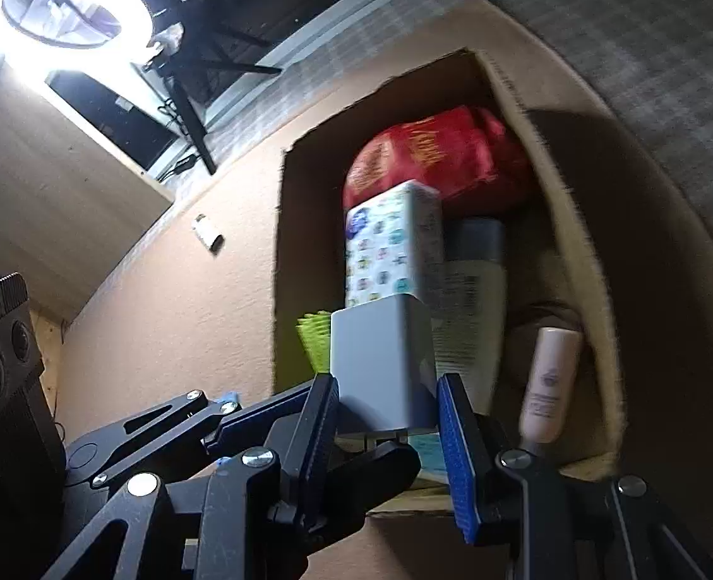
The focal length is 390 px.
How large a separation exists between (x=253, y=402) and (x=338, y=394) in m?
0.21

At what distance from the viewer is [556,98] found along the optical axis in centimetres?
23.5

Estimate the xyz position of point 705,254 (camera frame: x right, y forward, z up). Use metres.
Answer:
(0.188, 0.148, 0.019)

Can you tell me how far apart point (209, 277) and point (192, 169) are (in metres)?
0.27

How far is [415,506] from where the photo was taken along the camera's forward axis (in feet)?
0.48

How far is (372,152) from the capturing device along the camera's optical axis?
24.6 centimetres

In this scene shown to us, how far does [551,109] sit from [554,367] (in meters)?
0.19

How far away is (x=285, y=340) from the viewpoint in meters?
0.23

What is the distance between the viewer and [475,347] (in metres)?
0.18

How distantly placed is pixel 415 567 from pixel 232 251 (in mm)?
345

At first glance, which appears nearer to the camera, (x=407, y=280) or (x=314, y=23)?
(x=407, y=280)

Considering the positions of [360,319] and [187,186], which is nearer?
[360,319]

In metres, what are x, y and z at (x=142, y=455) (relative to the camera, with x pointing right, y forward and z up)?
(-0.082, 0.122, -0.062)

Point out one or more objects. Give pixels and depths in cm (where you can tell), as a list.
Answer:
- white plug-in charger block (383, 370): 12.3 cm
- lit ring light (64, 13)
- open cardboard box (292, 250): 26.2 cm
- pale tube (547, 383): 15.9 cm

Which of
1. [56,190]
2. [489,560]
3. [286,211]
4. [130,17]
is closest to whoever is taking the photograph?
[489,560]

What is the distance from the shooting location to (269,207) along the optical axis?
0.39 meters

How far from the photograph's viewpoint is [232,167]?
19.22 inches

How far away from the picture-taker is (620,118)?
0.667 ft
